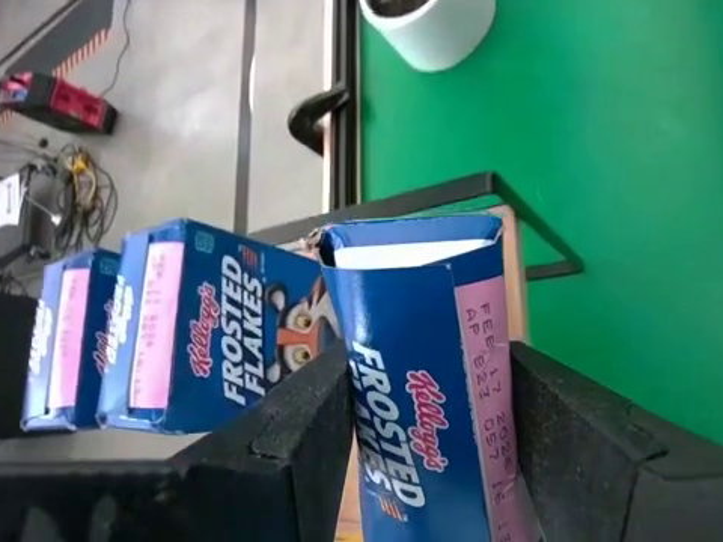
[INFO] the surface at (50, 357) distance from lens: 199 millimetres
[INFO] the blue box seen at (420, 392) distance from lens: 85 millimetres
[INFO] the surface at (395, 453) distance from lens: 90 millimetres
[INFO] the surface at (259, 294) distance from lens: 192 millimetres
